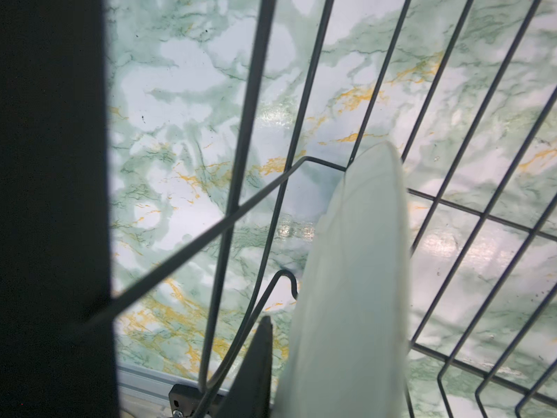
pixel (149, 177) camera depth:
0.206 m.
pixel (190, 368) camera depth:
0.284 m.
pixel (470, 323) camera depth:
0.173 m.
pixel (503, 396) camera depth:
0.187 m.
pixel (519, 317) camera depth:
0.162 m.
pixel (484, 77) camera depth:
0.120 m.
